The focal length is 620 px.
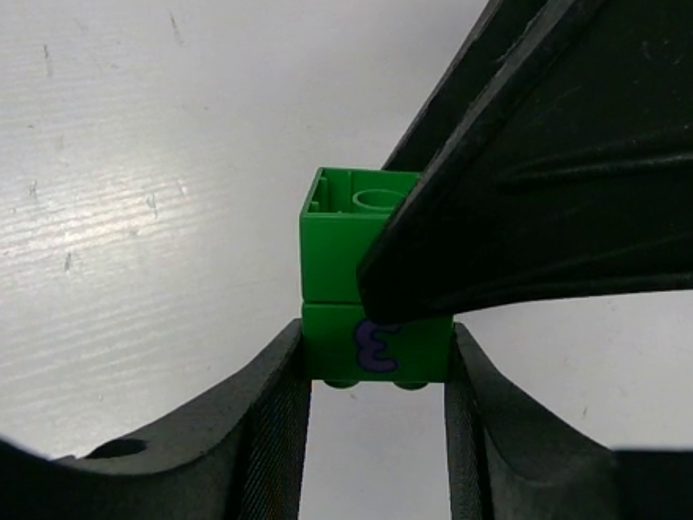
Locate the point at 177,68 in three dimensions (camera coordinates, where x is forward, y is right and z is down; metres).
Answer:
(0.331, -0.088, -0.100)

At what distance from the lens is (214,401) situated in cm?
9.7

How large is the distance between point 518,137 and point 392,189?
0.146ft

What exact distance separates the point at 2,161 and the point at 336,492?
0.241 meters

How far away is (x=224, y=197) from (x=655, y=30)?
10.44 inches

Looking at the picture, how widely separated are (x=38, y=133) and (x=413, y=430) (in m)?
0.251

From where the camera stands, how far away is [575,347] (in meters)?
0.370

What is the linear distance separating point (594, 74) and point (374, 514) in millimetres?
303

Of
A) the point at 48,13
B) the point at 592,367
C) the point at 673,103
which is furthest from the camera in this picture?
the point at 592,367

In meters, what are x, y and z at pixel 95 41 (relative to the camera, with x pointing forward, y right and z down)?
(0.323, -0.127, -0.111)

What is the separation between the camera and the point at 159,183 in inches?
12.90

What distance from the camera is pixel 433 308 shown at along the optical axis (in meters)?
0.119

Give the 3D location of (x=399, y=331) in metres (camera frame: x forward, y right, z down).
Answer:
(0.130, 0.011, 0.015)

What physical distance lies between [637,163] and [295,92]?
0.264 meters

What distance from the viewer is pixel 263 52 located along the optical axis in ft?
1.112

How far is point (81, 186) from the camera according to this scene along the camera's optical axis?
32.1 centimetres

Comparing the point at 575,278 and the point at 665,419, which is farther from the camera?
the point at 665,419

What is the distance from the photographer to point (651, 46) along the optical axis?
0.095 metres

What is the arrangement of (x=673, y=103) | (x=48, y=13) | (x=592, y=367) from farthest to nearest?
1. (x=592, y=367)
2. (x=48, y=13)
3. (x=673, y=103)

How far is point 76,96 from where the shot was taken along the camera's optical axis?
1.054 ft

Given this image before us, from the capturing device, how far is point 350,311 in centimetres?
12.8

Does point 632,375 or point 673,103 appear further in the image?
point 632,375

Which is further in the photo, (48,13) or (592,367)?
(592,367)
